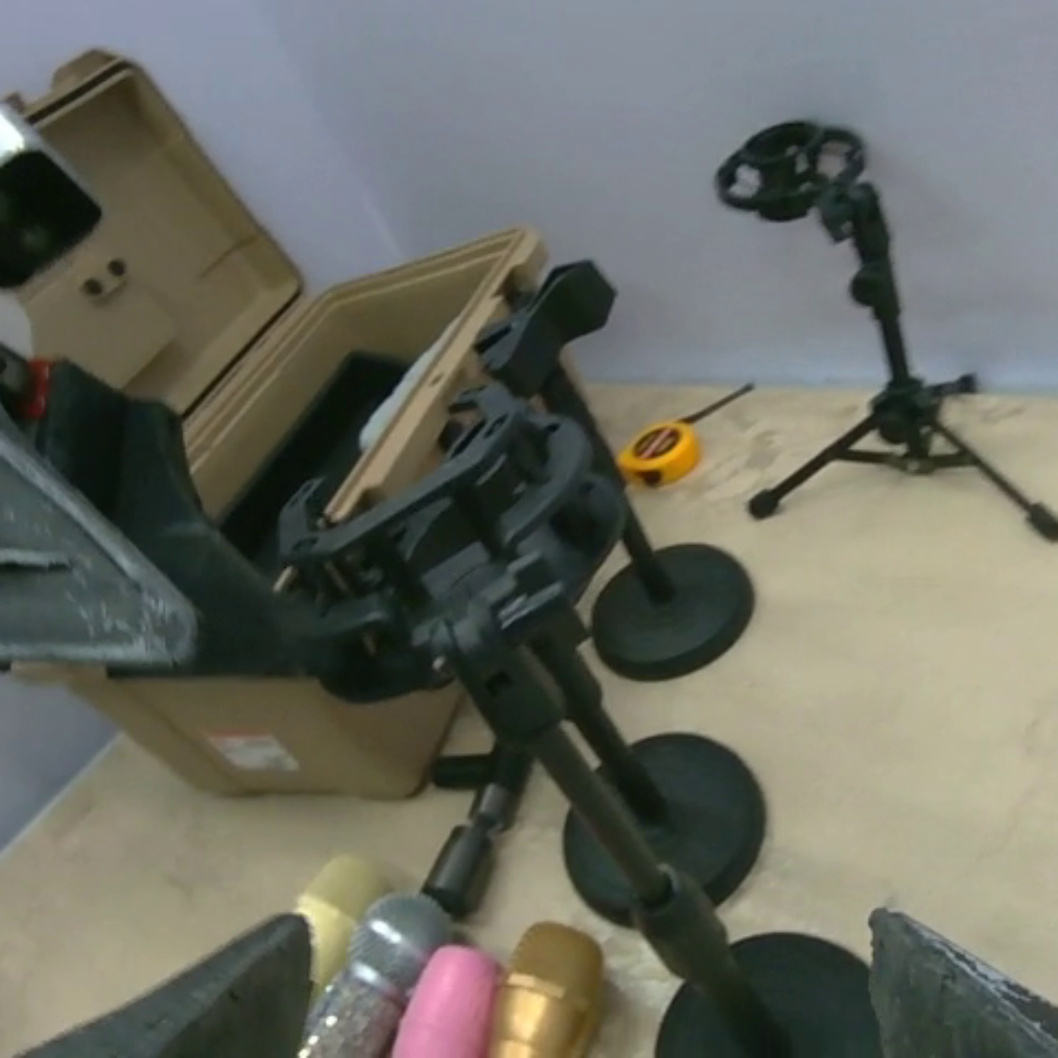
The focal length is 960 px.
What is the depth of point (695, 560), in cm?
49.1
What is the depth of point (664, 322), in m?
0.651
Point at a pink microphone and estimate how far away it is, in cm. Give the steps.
Location: (448, 1012)
Endpoints: (412, 998), (491, 1011)
Size in pixels = √((491 - 412)² + (1011 - 998)²) = 80 px
True size ≈ 3.2 cm
Distance from the camera = focal length · true size / size in pixels = 960 · 3.2 / 80 = 38.4 cm
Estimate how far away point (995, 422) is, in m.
0.478
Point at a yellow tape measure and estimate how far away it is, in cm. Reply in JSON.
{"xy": [655, 461], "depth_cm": 55.6}
